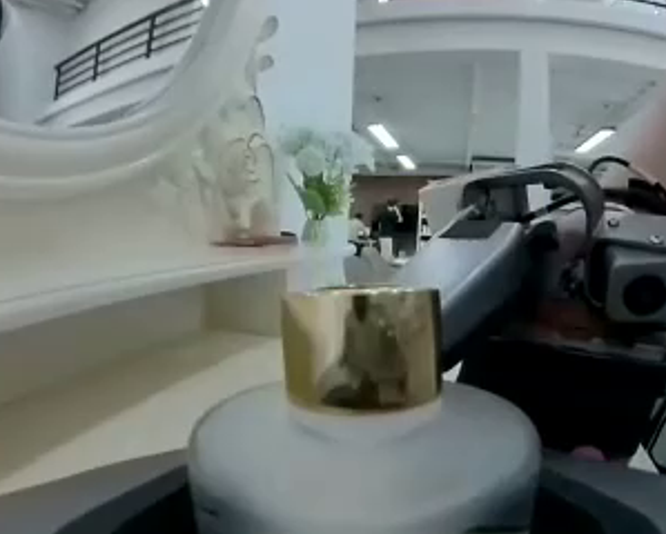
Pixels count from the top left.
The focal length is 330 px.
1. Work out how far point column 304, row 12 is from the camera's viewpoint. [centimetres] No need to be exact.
Depth: 55 cm.
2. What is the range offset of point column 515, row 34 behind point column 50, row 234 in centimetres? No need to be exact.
Estimated 207 cm.
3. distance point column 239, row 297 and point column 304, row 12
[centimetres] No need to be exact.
Roughly 55 cm.
